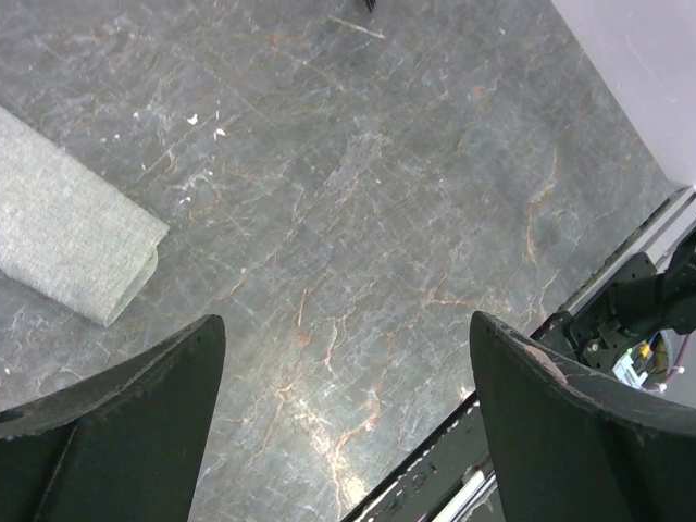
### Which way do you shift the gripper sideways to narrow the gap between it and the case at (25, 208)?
Left

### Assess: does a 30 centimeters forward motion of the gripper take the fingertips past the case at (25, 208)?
Yes

